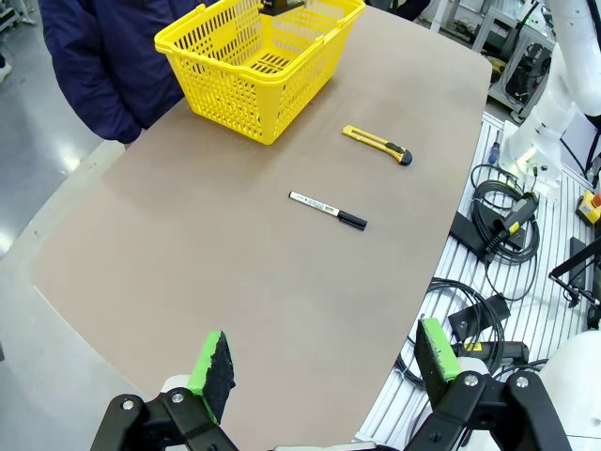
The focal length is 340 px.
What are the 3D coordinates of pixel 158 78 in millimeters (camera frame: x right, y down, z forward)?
(-325, -348, 689)

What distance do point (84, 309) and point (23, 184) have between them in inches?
70.16

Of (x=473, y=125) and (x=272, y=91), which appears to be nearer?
(x=272, y=91)

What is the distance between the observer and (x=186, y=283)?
486mm

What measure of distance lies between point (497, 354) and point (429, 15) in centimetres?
312.7

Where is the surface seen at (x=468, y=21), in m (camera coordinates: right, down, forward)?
(1.564, -1.920, 2.452)

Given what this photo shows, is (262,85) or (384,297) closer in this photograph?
(262,85)

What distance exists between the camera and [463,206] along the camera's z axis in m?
0.76

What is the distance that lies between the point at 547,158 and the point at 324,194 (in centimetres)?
68.9

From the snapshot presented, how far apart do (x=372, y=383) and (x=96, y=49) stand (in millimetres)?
821

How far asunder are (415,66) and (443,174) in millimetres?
360

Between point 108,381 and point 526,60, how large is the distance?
331.3cm

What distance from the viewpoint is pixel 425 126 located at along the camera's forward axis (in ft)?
2.22

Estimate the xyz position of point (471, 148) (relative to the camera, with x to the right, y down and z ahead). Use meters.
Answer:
(0.376, -0.174, 0.661)

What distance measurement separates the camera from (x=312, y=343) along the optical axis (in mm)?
459

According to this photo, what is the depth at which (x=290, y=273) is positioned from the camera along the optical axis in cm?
50.5

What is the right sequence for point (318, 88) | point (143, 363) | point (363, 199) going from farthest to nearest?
point (318, 88)
point (363, 199)
point (143, 363)

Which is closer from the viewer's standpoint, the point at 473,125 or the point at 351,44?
the point at 473,125

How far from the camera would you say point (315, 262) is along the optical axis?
51.6cm

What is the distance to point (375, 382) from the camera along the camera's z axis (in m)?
0.44

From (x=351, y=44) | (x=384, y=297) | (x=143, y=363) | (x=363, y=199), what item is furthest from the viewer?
(x=351, y=44)

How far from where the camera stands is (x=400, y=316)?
48.6 centimetres

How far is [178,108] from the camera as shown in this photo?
0.65m
